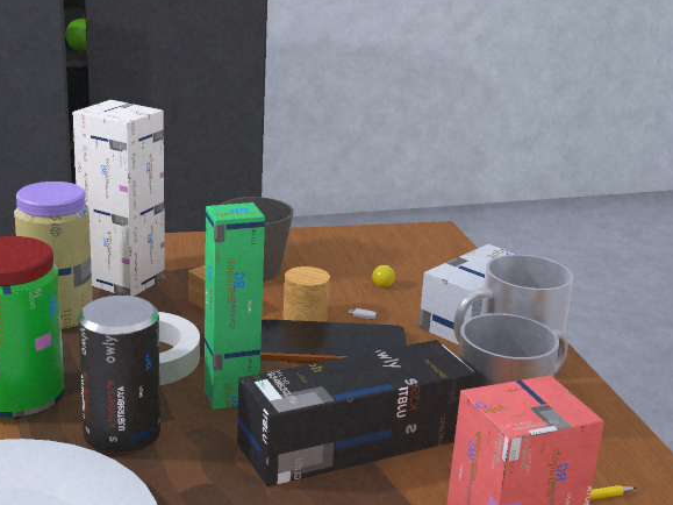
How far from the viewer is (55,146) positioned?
2026 millimetres

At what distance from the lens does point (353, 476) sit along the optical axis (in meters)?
0.84

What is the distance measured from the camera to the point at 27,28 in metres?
1.94

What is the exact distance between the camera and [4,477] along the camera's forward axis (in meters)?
0.79

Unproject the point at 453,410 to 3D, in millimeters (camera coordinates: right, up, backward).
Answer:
(101, -136, -878)

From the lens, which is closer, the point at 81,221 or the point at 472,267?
the point at 81,221

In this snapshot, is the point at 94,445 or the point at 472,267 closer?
the point at 94,445

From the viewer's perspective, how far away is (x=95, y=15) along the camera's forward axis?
7.019ft

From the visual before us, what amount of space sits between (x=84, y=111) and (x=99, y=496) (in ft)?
1.51

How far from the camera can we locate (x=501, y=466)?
707mm

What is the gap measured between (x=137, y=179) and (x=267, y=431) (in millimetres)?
390

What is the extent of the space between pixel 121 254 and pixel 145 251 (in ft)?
0.10

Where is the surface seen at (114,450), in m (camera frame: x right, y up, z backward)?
(-0.186, -0.166, -0.835)

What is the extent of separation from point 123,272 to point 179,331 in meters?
0.14

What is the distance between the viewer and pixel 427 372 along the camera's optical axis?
2.849 feet

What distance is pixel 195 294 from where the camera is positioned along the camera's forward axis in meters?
1.11

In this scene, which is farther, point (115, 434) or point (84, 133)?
point (84, 133)
